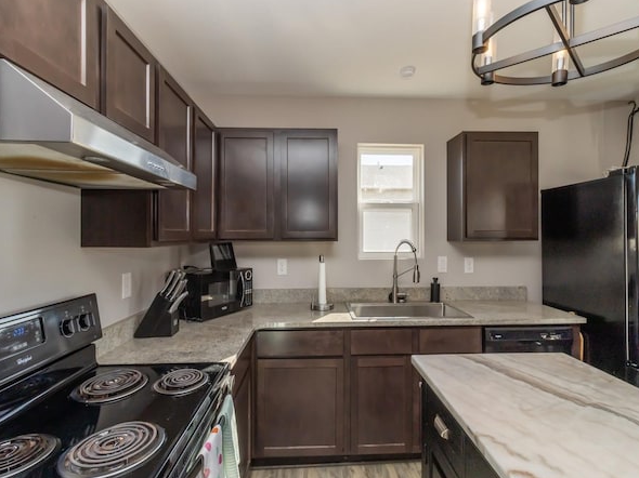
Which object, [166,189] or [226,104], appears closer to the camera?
[166,189]

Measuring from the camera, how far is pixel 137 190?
149 cm

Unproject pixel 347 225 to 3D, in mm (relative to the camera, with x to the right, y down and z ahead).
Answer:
(227, -107, 2762)

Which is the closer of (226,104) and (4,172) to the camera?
(4,172)

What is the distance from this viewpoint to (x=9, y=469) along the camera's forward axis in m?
0.77

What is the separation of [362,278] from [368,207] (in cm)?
60

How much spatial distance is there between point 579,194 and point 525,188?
32 cm

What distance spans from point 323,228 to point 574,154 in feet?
7.26

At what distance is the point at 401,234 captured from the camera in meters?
2.84

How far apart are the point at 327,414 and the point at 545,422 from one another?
57.5 inches

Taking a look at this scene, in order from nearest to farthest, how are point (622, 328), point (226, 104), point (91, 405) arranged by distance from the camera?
point (91, 405), point (622, 328), point (226, 104)

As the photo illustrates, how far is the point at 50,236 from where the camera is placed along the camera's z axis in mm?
1344

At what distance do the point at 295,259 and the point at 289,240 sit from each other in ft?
1.12

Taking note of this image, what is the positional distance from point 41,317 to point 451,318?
2.06 m

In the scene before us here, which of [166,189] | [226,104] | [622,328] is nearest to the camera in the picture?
[166,189]

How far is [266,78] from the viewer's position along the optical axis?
2.44m

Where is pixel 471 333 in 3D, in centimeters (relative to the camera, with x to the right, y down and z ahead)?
(95, 59, 210)

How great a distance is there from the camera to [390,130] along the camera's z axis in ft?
9.13

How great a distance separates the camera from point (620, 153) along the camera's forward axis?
2773 millimetres

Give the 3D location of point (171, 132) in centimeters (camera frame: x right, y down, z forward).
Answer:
(-72, -52, 169)

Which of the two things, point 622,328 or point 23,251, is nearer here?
point 23,251

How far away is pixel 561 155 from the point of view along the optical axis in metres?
2.80

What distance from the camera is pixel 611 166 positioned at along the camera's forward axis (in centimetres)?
279
